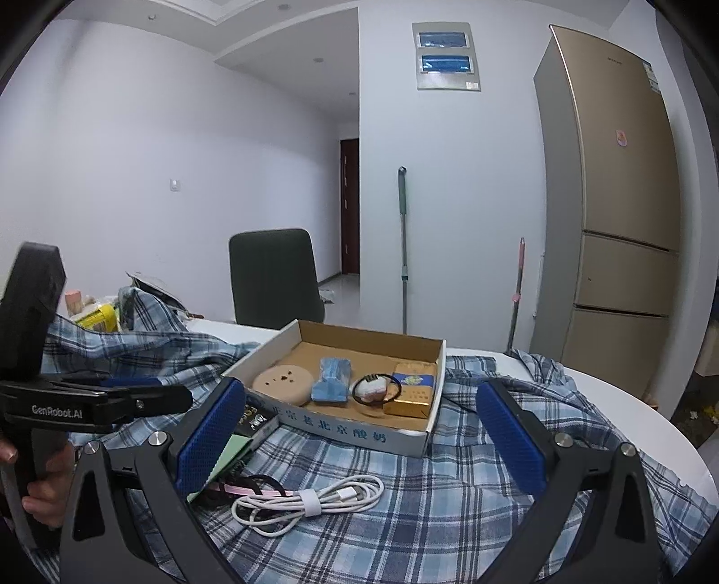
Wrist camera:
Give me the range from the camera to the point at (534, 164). 3.3 ft
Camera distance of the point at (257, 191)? 7.8 ft
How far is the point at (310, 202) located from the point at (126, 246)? 8.1 ft
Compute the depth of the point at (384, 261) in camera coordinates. 4.7 ft
